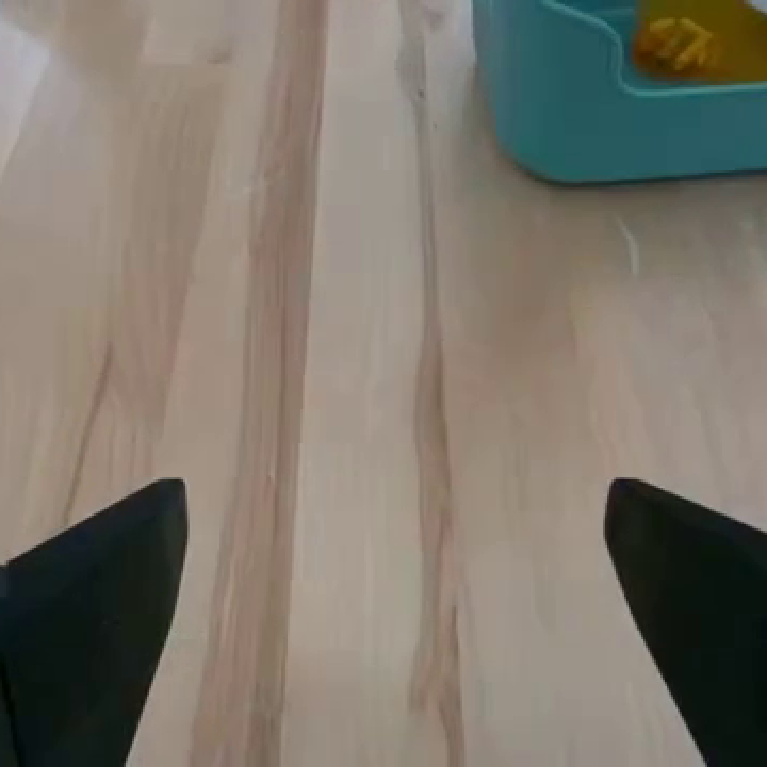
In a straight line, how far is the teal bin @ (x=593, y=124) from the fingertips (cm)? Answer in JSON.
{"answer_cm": 18.6}
